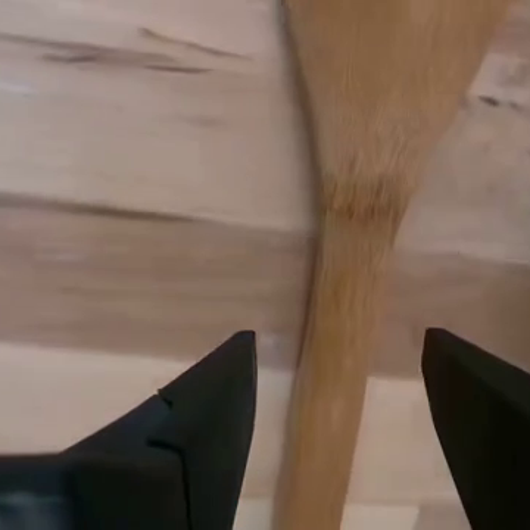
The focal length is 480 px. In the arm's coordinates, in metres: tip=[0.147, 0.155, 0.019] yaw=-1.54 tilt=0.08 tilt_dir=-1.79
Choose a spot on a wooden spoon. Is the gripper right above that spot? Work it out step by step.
Wooden spoon: at (389, 52)
Going straight down, the gripper lands at: (329, 283)
Offset right in the image: about 0.013 m
Offset up in the image: about 0.063 m
Image right, in the arm's axes = (cos(yaw), sin(yaw)) = (cos(-1.54), sin(-1.54)) = (0.031, -1.000)
Image up, in the arm's axes = (-sin(yaw), cos(yaw)) = (1.000, 0.031)
Move = offset right * image right + offset up * image up = 0.013 * (0.031, -1.000) + 0.063 * (1.000, 0.031) = (0.063, -0.011) m
Target = tip + move = (0.147, 0.155) + (0.063, -0.011) = (0.210, 0.144) m
Length of the move = sqrt(0.063^2 + (-0.011)^2) = 0.064 m
Lined up (within 0.02 m)? 0.064 >= 0.02, so no
